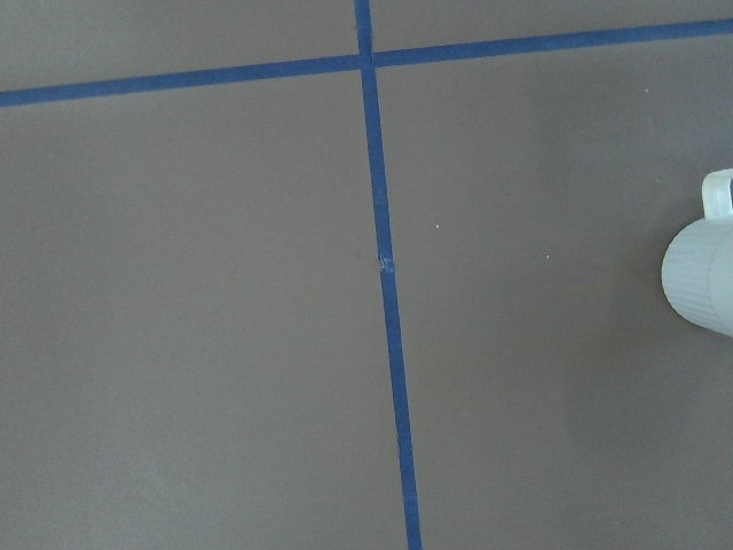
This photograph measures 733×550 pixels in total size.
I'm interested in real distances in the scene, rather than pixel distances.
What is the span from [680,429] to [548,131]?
0.23 meters

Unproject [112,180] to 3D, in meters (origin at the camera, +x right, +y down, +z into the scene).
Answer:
(-0.170, -0.065, 0.357)

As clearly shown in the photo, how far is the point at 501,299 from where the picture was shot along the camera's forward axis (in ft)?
1.20

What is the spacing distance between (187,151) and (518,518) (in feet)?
1.12

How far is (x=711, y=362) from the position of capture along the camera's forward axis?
1.215ft

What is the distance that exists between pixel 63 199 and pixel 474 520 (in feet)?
1.18

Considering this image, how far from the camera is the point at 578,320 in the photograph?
36.7 centimetres

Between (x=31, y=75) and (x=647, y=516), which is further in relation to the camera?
(x=647, y=516)

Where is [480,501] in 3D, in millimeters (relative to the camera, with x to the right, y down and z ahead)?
(80, 158, 376)

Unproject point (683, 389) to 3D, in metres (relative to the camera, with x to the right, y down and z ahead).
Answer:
(0.221, 0.077, 0.371)

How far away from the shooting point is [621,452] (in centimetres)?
37.4

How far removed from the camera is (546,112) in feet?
1.17

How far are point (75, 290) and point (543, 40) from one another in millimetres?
356

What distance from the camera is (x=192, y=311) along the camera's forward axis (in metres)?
0.36

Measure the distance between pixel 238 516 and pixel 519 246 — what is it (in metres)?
0.27

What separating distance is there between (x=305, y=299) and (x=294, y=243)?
3.9cm

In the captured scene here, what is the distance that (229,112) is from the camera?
1.162 feet

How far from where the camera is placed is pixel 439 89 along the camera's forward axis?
35.5cm

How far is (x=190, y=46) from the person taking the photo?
351 millimetres
